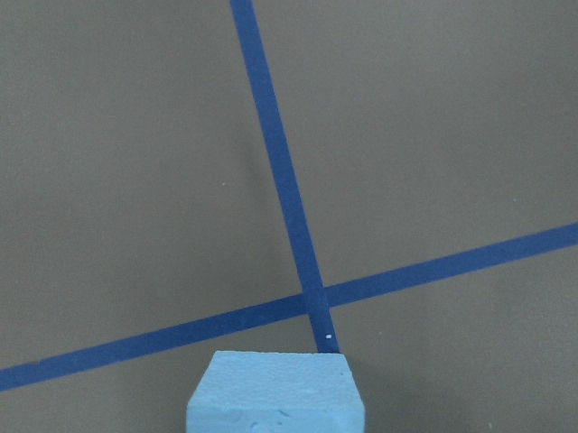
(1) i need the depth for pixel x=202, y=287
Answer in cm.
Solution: 19.2
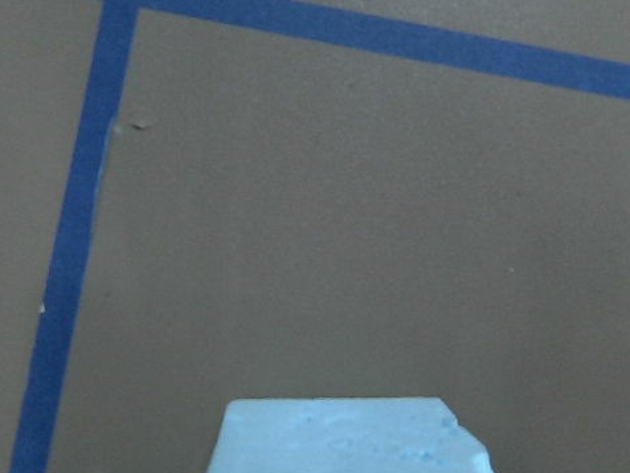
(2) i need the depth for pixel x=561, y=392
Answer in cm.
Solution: 17.2
